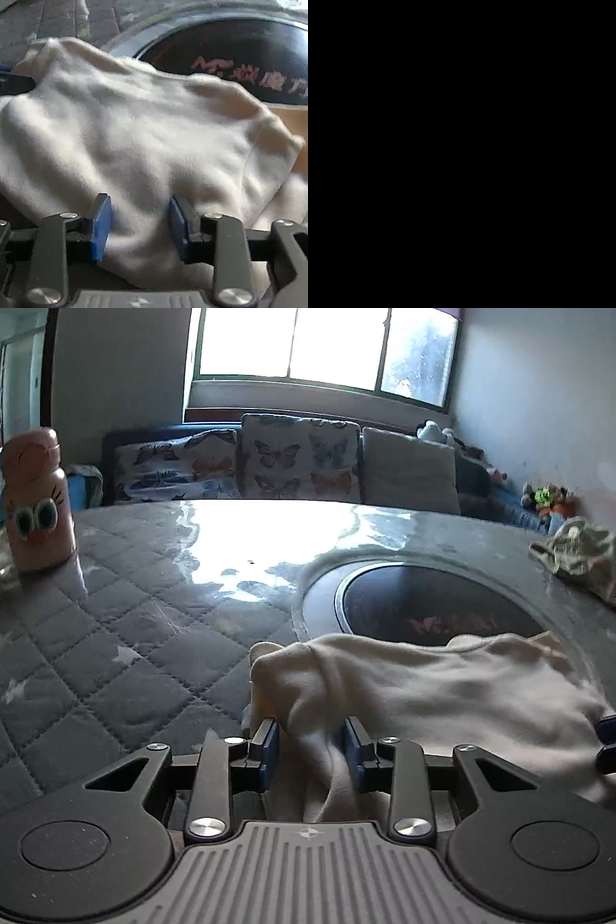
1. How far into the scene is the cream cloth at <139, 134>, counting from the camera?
20.3 cm
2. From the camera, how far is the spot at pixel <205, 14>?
36.1 cm
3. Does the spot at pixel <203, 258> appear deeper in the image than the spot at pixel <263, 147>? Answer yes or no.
No
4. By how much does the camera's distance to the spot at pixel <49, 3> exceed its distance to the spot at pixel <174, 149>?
27.6 cm
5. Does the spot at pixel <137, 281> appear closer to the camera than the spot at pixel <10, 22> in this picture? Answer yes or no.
Yes
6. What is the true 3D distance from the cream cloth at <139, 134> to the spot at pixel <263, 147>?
7.8 cm
